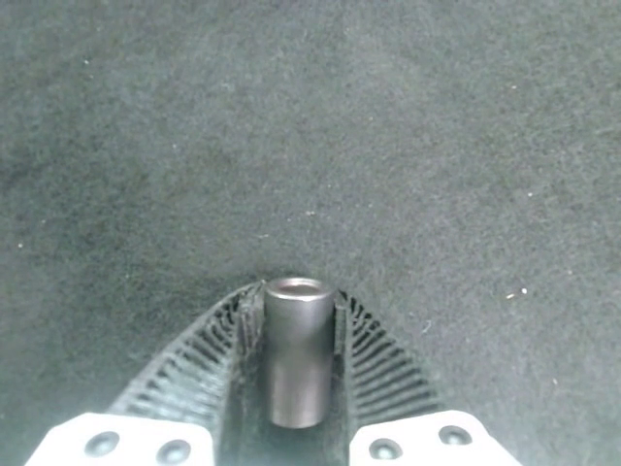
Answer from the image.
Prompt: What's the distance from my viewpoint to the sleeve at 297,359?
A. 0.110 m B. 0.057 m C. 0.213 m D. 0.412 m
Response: A. 0.110 m

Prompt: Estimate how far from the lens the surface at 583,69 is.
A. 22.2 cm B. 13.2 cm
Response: B. 13.2 cm

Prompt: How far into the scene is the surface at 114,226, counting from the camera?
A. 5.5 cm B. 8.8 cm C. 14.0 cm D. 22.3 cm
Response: C. 14.0 cm

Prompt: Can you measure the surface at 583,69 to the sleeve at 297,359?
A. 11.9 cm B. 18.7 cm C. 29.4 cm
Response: A. 11.9 cm

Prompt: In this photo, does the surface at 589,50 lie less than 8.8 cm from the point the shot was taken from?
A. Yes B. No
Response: B. No

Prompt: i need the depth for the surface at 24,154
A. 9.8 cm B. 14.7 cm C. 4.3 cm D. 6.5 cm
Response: B. 14.7 cm

